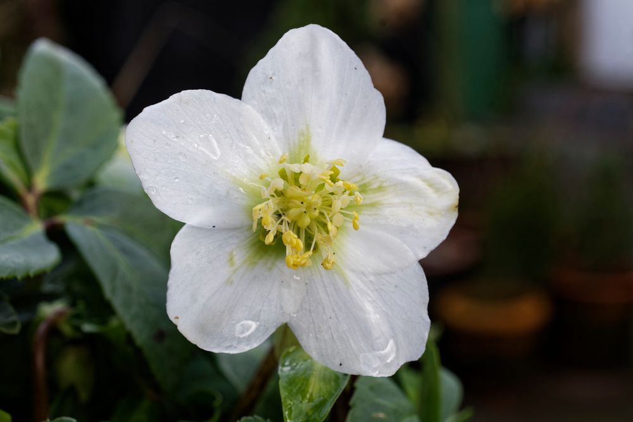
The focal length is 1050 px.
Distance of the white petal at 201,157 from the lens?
Approx. 24.2 cm.
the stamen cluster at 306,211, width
Approx. 2.5 cm.
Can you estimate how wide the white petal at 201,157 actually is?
Approx. 3.3 cm.
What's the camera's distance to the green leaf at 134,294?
Approx. 26.7 cm.
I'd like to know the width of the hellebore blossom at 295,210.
Approx. 7.9 cm.
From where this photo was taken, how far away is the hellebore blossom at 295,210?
Approx. 25.8 cm.
